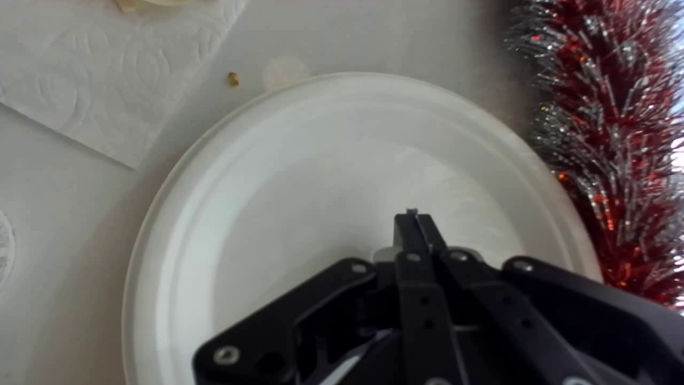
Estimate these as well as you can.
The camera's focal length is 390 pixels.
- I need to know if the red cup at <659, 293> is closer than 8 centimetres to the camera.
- This image doesn't seem to have a red cup in it.
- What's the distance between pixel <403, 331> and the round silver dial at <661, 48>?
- I don't see any round silver dial in this image.
- Pixel <22, 338> is how far from the camera?
- The photo places pixel <22, 338> at a depth of 17.1 centimetres.
- Estimate the distance between the camera and pixel <184, 182>.
- In camera coordinates, pixel <184, 182> has a depth of 16.6 centimetres.
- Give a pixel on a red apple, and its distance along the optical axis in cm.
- I can't answer that: there isn't a red apple in the photo.
